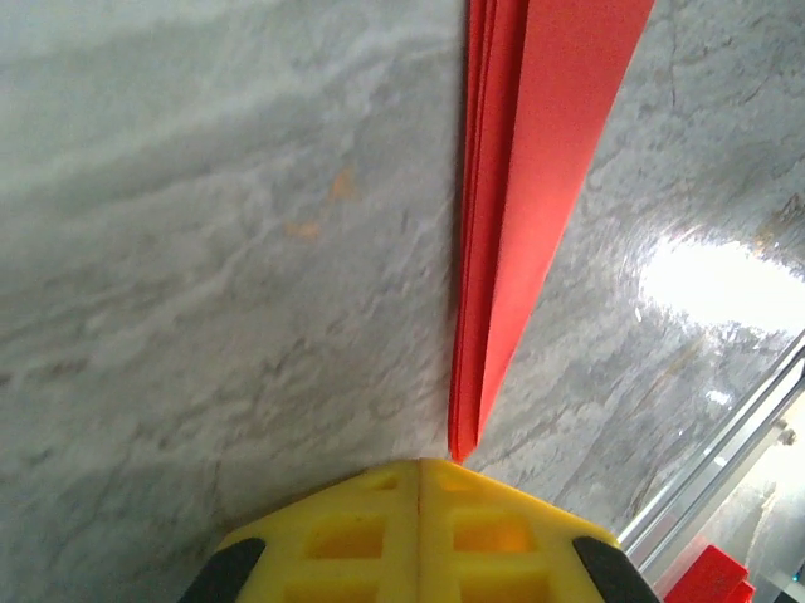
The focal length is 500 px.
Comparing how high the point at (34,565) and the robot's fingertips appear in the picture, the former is lower.
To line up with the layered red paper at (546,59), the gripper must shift right.
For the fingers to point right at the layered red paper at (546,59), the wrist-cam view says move up.
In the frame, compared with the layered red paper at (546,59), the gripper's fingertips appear lower.
